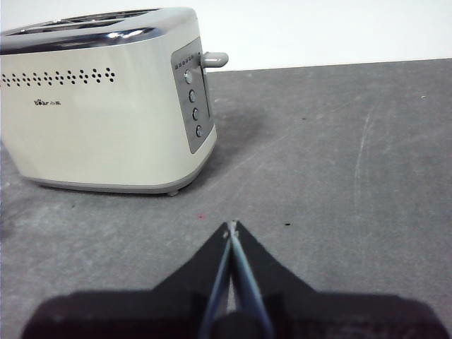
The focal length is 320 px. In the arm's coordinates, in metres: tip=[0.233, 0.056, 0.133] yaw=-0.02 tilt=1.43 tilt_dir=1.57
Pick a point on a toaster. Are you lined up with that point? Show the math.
Toaster: at (107, 109)
Where the gripper would land if it went straight down: below the picture
Error right in the picture ≈ -0.121 m
Error up in the picture ≈ 0.202 m
Picture right, in the arm's axes = (cos(yaw), sin(yaw)) = (cos(-0.02), sin(-0.02)) = (1.000, -0.020)
Picture up, in the arm's axes = (-sin(yaw), cos(yaw)) = (0.020, 1.000)
Move = error right × picture right + error up × picture up = -0.121 × (1.000, -0.020) + 0.202 × (0.020, 1.000) = (-0.117, 0.204) m
Target = tip + move = (0.233, 0.056) + (-0.117, 0.204) = (0.116, 0.260) m
Distance to move = √((-0.117)² + 0.204²) = 0.235 m
Lined up (within 0.02 m)? 0.235 ≥ 0.02, so no
